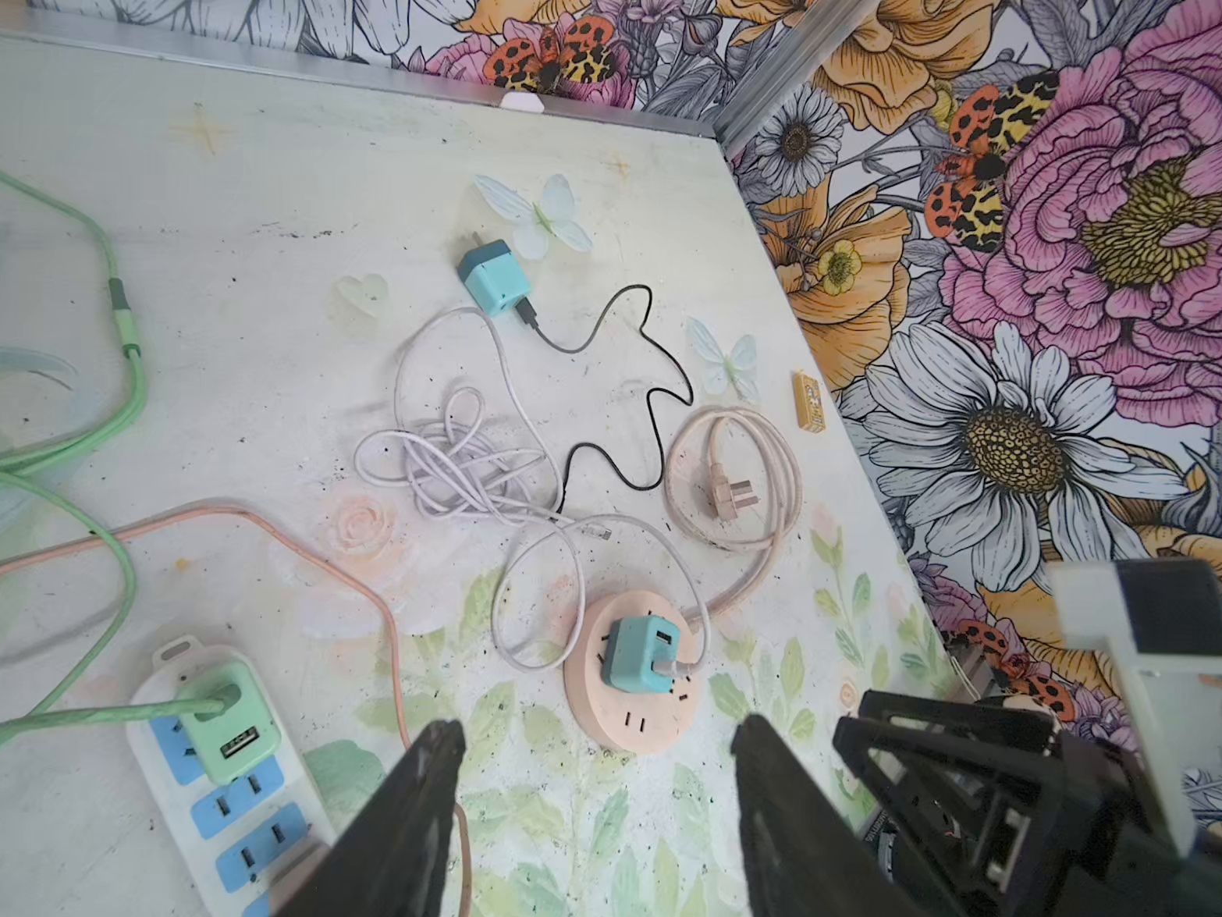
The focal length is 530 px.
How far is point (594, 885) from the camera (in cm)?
33.8
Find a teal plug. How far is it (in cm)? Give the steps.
Pixel: (646, 638)
Edges: (606, 648), (674, 659)
Span in the image = √((674 − 606)² + (659 − 648)²) = 69 px
Real span ≈ 4.6 cm
Distance = focal length × real span / span in the image = 530 × 4.6 / 69 = 35.3 cm
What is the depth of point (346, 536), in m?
0.32
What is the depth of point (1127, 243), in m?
0.50
